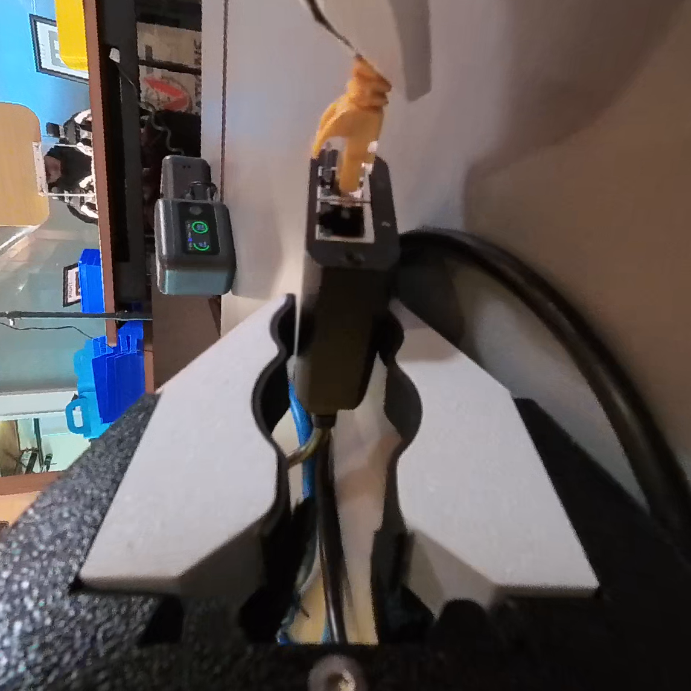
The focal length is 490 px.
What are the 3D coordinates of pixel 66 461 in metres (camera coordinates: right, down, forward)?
(-2.515, 1.064, 4.290)

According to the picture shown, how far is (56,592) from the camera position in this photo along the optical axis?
0.060 metres

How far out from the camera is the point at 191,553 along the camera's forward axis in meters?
0.064

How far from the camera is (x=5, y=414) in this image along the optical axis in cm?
363.9

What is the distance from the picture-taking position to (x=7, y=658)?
0.053m

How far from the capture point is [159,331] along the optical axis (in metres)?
0.591

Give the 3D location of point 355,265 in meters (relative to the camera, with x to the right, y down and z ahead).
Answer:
(0.002, -0.016, 0.103)

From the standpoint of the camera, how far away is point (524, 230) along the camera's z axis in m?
0.104

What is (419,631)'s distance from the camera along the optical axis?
0.142m

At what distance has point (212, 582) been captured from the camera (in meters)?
0.065

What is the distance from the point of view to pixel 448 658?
0.052m

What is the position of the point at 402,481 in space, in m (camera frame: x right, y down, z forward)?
(0.009, 0.022, 0.076)

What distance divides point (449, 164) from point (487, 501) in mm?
88
